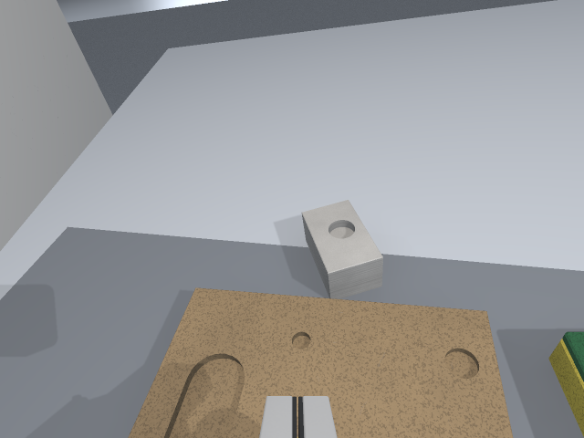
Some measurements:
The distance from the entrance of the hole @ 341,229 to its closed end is 8 millimetres.
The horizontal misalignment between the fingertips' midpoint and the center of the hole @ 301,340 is 70 millimetres.
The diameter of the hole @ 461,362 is 18 millimetres.
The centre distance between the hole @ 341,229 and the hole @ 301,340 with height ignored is 92 millimetres.
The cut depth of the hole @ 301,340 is 5 millimetres.
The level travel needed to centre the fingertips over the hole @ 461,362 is 97 millimetres.
